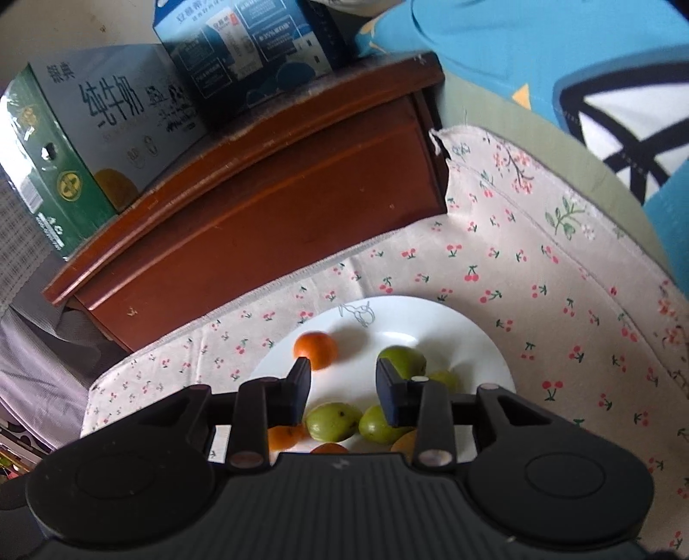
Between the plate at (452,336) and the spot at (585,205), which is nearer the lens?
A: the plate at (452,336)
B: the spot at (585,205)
B
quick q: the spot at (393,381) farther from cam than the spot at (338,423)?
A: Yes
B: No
B
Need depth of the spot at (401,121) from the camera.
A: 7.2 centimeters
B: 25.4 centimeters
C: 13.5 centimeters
B
